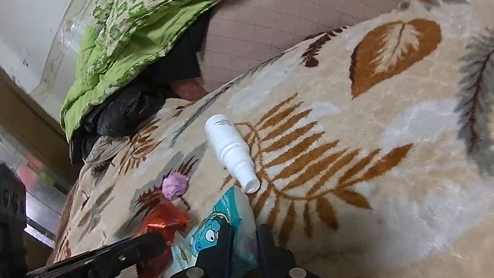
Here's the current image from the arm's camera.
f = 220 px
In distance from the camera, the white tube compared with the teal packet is farther.
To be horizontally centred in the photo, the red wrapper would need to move right.
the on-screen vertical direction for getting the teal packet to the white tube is up
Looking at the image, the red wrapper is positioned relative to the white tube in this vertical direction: down.
